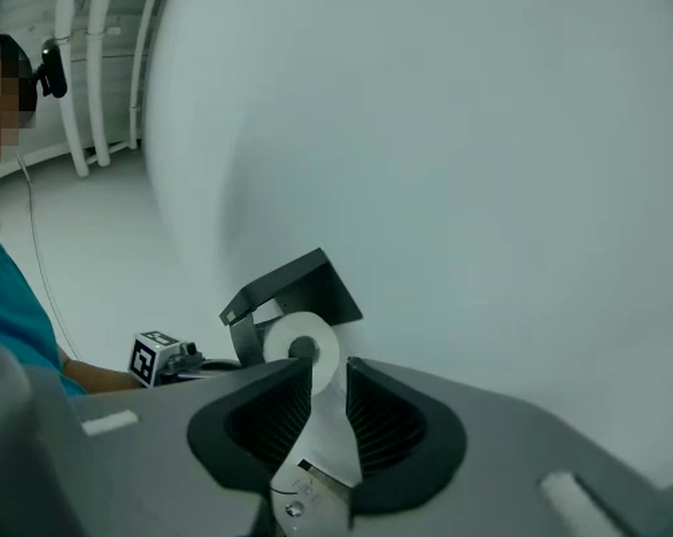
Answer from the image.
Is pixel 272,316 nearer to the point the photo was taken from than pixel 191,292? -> Yes
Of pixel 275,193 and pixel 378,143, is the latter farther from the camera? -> No
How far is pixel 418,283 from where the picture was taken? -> Approximately 186 mm
